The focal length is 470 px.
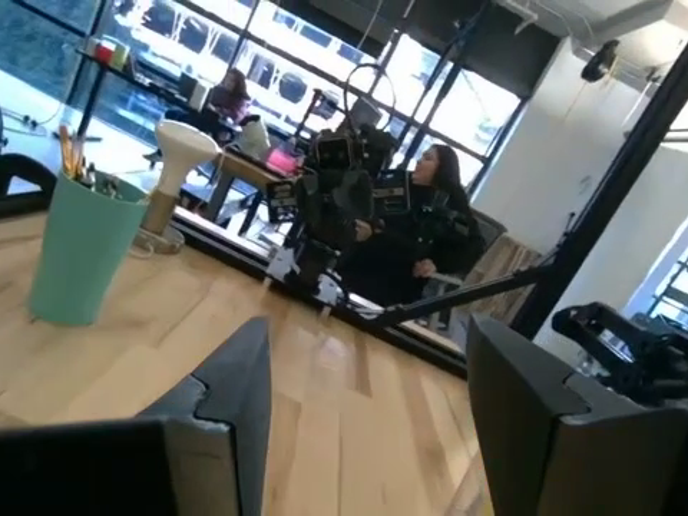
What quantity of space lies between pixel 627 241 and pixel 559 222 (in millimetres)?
556

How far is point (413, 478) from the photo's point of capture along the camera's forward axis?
0.465 metres

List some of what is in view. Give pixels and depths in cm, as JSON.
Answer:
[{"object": "seated person", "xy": [435, 194], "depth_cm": 215.8}]

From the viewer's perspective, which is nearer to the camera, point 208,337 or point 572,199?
point 208,337

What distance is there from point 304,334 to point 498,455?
590mm

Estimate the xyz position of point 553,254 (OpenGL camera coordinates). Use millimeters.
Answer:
(337, 6, -763)

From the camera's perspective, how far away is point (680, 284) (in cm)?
415.0

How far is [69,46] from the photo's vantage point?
4.056 meters

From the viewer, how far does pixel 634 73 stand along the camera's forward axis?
4.255 m

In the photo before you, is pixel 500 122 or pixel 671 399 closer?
pixel 671 399

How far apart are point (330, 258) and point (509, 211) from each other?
388.8 centimetres

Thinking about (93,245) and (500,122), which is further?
(500,122)

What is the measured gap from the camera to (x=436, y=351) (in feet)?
2.691

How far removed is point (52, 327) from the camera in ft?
1.306

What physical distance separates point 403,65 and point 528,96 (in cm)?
119.8

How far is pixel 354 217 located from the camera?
58.2 centimetres

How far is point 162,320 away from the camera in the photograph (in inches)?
19.81

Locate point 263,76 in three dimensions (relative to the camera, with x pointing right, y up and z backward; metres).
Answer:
(-0.745, 1.660, -4.232)
